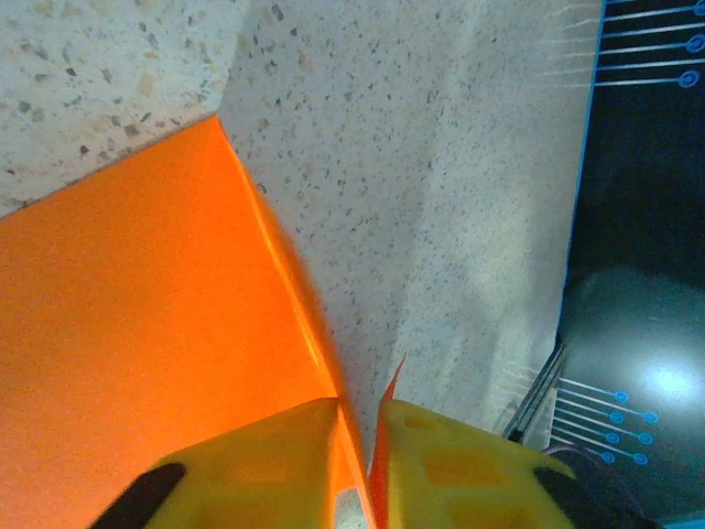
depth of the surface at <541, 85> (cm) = 34.2
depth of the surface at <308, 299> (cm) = 16.0
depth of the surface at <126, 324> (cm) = 10.6
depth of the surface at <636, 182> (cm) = 53.5
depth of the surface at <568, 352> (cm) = 64.5
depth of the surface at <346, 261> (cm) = 17.6
